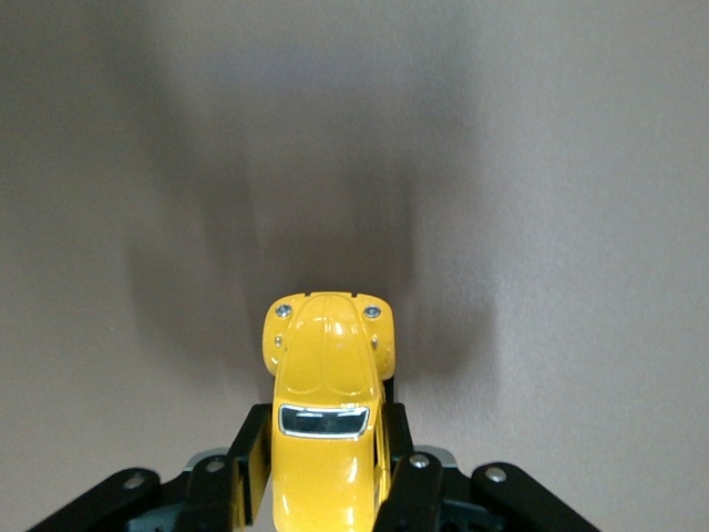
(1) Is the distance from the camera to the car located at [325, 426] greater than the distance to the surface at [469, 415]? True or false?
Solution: false
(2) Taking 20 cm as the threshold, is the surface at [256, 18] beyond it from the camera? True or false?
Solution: false
